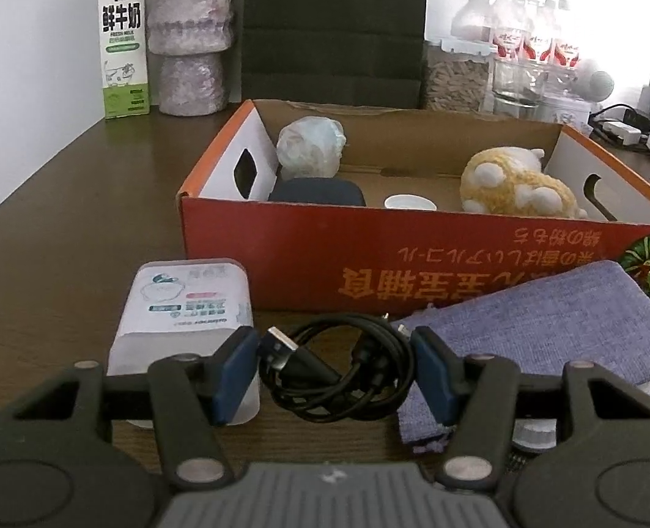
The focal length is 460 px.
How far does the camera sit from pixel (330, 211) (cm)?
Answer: 23.0
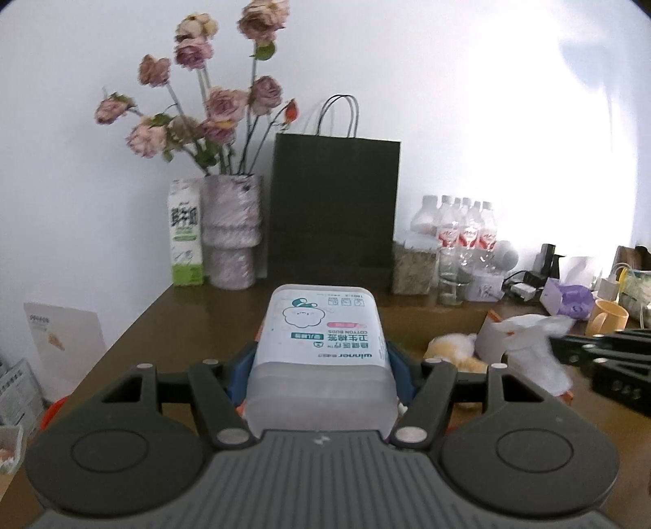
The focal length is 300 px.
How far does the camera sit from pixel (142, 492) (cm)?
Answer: 3.6
